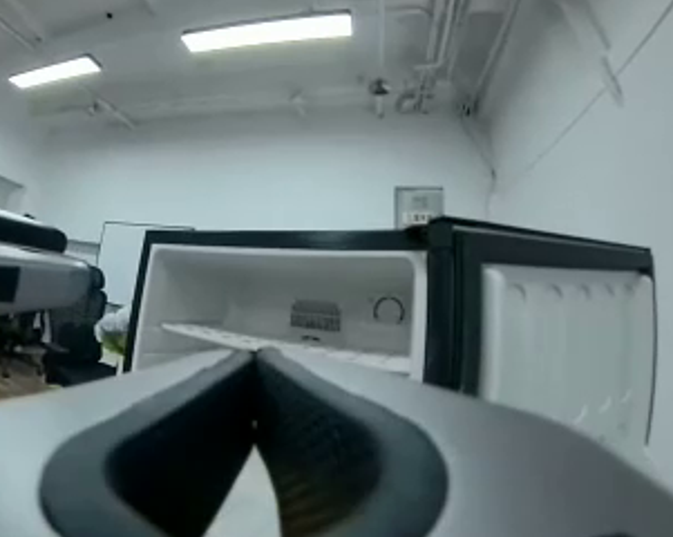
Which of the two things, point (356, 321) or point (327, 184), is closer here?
point (356, 321)

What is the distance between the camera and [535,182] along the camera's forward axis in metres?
2.332

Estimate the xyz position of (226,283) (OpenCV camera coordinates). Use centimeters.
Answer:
(-19.8, 3.2, 60.6)

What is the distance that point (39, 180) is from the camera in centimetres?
346.8

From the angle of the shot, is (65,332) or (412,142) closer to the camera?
(65,332)

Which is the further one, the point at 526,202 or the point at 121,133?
the point at 121,133

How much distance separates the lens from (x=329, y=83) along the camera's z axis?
293.0cm

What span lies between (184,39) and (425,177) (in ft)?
8.044

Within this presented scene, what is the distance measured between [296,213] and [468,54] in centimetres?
217.1

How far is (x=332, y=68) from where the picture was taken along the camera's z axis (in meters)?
2.833

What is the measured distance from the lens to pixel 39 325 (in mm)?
2644

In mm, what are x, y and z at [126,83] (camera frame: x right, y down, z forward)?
(-2304, -1974, 2851)

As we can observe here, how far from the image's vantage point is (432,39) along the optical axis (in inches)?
90.63

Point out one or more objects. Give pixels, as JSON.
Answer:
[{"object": "shelf", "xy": [211, 338]}]

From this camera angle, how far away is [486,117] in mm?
3087

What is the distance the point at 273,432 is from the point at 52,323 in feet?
8.875

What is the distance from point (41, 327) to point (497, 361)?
3.900 meters

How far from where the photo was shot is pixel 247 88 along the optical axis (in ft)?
9.744
